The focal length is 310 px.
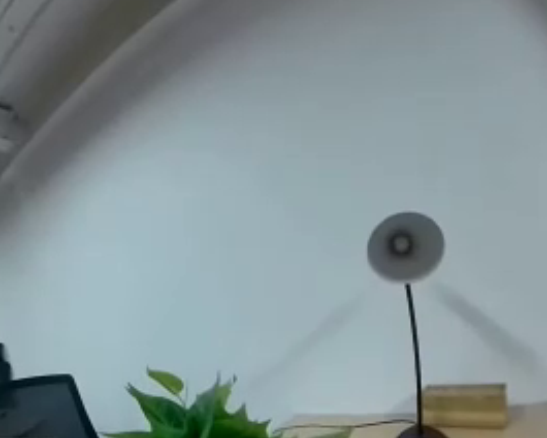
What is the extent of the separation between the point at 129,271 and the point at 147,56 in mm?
1115

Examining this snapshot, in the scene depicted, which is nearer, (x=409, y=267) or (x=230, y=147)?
(x=409, y=267)

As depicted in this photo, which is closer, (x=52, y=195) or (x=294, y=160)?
(x=294, y=160)

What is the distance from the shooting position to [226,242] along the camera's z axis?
117.6 cm

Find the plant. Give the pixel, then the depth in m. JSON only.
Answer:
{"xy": [234, 432], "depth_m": 0.215}

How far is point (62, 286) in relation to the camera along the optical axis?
4.993ft

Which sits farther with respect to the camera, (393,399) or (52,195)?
(52,195)

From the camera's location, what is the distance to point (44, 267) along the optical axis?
163.7cm

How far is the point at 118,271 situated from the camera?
136.2 cm

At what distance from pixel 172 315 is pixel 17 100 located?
6.698 feet

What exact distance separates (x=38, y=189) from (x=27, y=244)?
1.359ft

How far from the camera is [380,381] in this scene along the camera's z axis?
0.88 m

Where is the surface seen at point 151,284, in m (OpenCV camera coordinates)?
(-0.518, 0.268, 1.271)

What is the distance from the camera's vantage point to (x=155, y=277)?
49.79 inches

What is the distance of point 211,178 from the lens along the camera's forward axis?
4.122 ft

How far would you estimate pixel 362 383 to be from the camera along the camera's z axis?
0.89 metres

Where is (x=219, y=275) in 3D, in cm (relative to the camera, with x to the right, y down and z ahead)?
(-19.3, 20.6, 115.4)

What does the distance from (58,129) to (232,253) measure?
5.179 ft
